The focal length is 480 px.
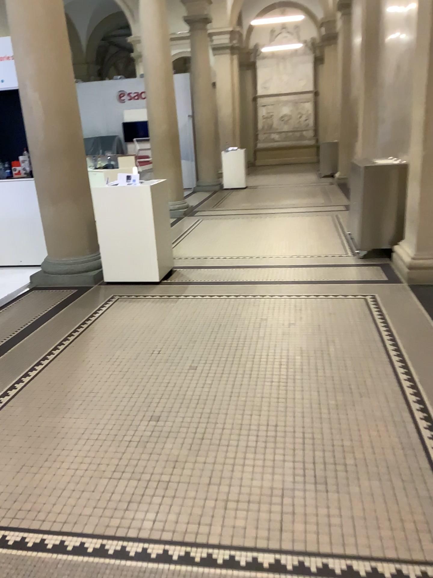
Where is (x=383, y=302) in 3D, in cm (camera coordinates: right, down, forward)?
(142, 17, 402)

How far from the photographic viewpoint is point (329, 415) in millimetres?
2479

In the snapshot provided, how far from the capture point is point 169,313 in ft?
13.4

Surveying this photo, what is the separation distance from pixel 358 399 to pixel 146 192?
9.76ft

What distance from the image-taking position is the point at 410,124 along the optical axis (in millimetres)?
4379

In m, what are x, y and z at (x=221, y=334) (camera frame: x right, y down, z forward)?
(0.04, 0.39, 3.60)

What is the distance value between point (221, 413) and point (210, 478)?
521mm

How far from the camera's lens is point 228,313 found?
4.00m

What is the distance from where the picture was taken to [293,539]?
1.73m

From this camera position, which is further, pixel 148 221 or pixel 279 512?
pixel 148 221

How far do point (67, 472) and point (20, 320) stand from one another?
89.3 inches

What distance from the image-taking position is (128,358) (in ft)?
10.8

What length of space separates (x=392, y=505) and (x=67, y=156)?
14.0 feet

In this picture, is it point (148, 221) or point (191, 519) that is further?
point (148, 221)

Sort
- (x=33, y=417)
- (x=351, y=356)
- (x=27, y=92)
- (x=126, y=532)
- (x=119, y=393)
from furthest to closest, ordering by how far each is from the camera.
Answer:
(x=27, y=92) → (x=351, y=356) → (x=119, y=393) → (x=33, y=417) → (x=126, y=532)

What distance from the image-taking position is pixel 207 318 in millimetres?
3924

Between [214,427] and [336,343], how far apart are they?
49.4 inches

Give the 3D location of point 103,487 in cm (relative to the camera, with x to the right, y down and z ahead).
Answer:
(-48, 88, 206)

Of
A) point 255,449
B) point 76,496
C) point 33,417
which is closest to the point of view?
point 76,496

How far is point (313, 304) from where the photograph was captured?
13.4 feet

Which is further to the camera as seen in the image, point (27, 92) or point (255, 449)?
point (27, 92)

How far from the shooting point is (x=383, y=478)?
201cm

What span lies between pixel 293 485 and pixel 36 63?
431 centimetres
